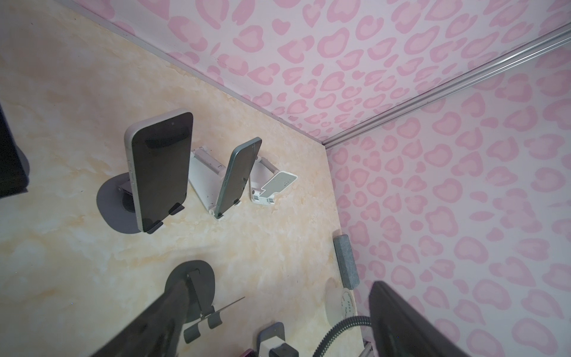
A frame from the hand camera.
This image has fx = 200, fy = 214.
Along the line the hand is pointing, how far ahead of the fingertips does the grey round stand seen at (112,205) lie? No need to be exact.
0.17 m.
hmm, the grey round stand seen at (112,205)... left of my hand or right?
Left.
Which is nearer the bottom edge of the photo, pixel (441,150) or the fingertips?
The fingertips.
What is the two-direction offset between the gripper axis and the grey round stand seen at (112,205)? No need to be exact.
Left 0.23 m, down 0.07 m.
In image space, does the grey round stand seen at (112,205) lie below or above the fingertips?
Above.
